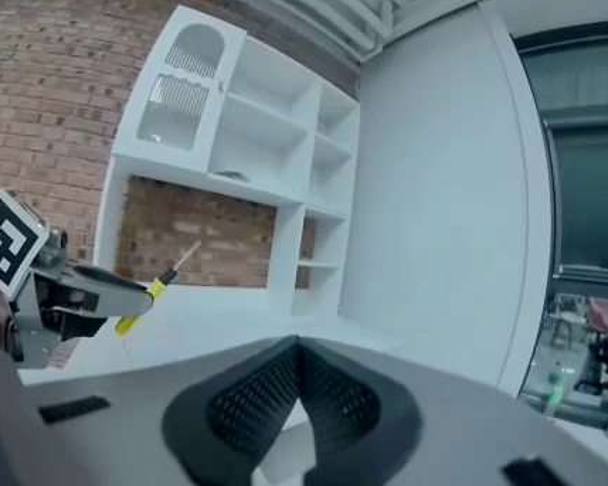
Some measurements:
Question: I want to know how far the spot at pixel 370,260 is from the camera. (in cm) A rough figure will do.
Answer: 122 cm

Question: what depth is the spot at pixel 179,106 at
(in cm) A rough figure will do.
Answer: 64 cm

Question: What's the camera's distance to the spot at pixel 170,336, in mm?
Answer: 570 mm

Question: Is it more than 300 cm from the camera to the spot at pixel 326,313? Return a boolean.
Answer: false

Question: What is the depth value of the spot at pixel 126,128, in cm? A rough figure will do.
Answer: 48 cm

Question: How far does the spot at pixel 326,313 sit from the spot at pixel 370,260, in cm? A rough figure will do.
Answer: 42 cm

